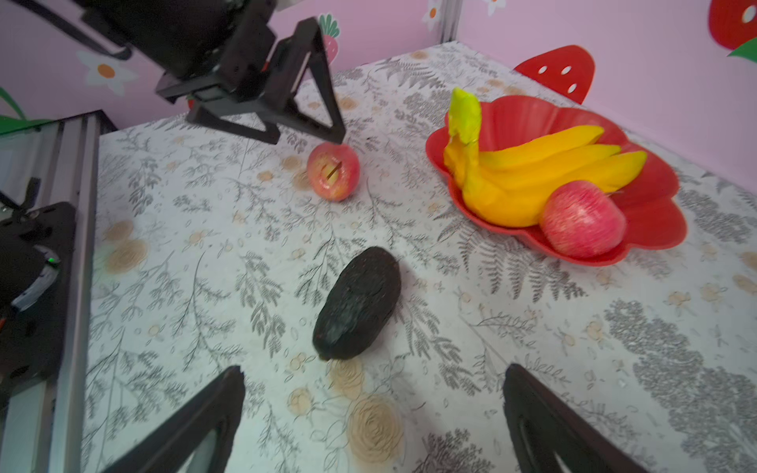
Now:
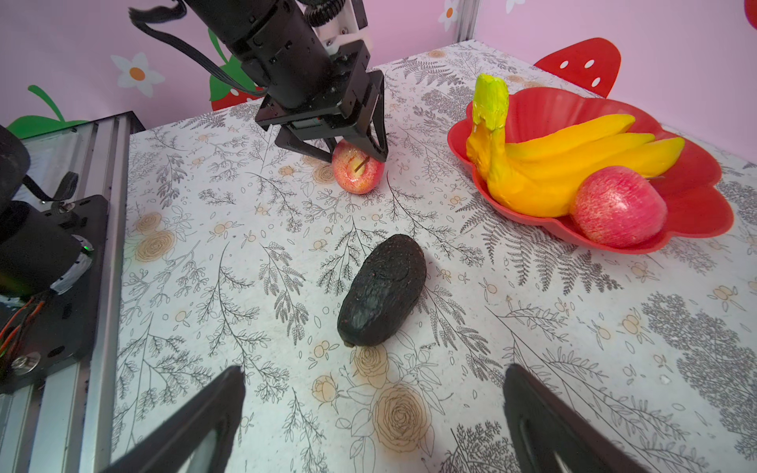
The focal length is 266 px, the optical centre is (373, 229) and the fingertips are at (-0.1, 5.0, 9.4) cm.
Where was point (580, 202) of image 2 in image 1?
[548, 215]
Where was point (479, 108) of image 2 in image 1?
[454, 121]
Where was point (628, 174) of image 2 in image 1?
[590, 190]
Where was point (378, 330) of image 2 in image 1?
[352, 343]
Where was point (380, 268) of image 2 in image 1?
[355, 283]
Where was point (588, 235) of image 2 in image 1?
[555, 247]
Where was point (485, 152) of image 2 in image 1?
[460, 163]
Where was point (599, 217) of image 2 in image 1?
[564, 231]
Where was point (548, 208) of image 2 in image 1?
[519, 218]
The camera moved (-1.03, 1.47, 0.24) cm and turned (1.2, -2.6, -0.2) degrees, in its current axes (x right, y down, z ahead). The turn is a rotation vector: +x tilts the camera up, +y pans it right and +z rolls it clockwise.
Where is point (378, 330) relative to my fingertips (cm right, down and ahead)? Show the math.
Match in image 1: (352, 343)
Lens distortion: small
Corrected for the turn = (352, 343) rotated by (-1.2, 2.6, 0.2) degrees = (364, 349)
Shift in y = 349 - 330 = 19 px
Pixels from centre = 349 - 229 = 120 px
Depth = (focal length × move down - pixels from centre × move ahead) / shift = (266 × 1.47 - 120 × 0.24) / 19 = (391.02 - 28.8) / 19 = 362.22 / 19 = 19.1 cm
Right of the camera ≈ 0.4 cm
Down from the camera ≈ 6.8 cm
Offset = (right, down, depth) - fingertips = (0.4, 6.8, 19.1) - (-0.1, 5.0, 9.4) = (0.5, 1.8, 9.7) cm
Between the fingers? no
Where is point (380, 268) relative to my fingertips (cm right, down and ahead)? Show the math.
Match in image 1: (355, 283)
Lens distortion: small, but non-square pixels can throw off triangulation
Depth ≈ 19.7 cm
Right of the camera ≈ 0.5 cm
Down from the camera ≈ 2.7 cm
Offset = (right, down, depth) - fingertips = (0.5, 2.7, 19.7) - (-0.1, 5.0, 9.4) = (0.6, -2.3, 10.3) cm
Between the fingers? no
